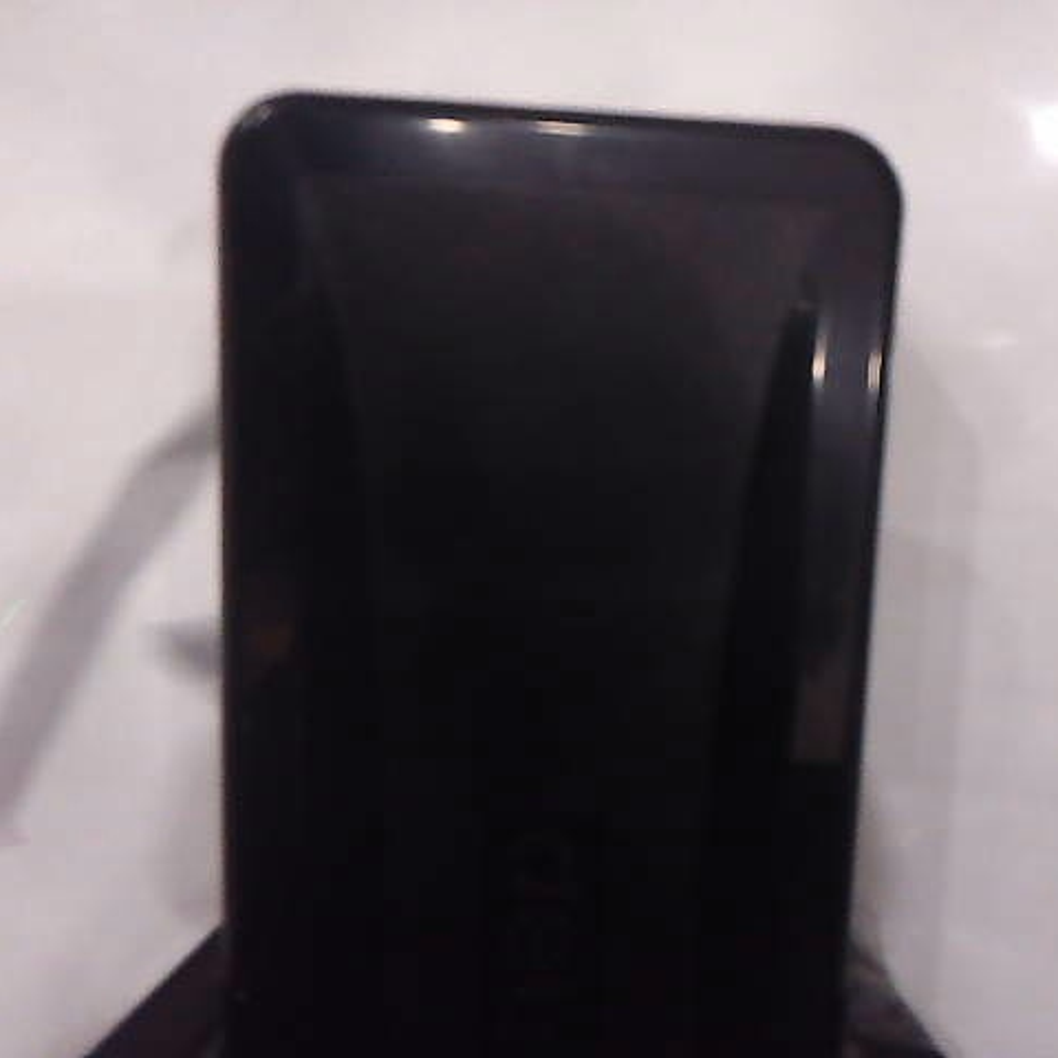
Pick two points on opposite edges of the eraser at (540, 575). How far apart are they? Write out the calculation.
Actual span ≈ 4.4 cm
Edge pixels: (223, 575), (871, 575)
Span in pixels = 871 - 223 = 648 px
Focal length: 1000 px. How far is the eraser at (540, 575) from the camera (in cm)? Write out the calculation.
Depth = focal length × actual span / span in pixels = 1000 × 4.4 / 648 = 6.8 cm
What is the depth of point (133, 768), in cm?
13.0
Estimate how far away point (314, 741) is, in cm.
6.9
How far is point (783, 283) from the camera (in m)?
0.07
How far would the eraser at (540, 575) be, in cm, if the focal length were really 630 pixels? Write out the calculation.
Depth = focal length × actual span / span in pixels = 630 × 4.4 / 648 = 4.3 cm
